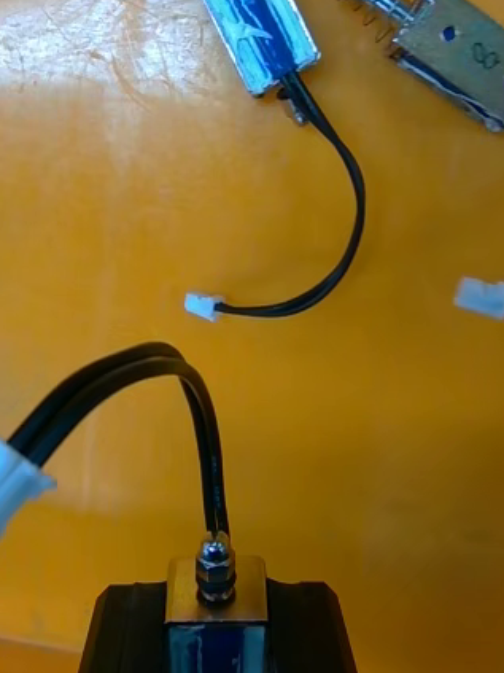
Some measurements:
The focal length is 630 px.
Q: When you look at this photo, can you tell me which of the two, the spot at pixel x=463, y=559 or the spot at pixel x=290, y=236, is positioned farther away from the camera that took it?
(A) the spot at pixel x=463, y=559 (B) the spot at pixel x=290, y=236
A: A
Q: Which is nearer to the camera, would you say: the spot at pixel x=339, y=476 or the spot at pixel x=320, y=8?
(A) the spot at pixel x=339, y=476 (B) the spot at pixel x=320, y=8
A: B
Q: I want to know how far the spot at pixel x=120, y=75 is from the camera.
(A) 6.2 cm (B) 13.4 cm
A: B
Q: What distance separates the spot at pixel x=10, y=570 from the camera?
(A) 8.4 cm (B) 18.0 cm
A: B
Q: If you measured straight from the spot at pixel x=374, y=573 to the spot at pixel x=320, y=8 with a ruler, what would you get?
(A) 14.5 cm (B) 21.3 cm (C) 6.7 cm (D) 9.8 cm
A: A
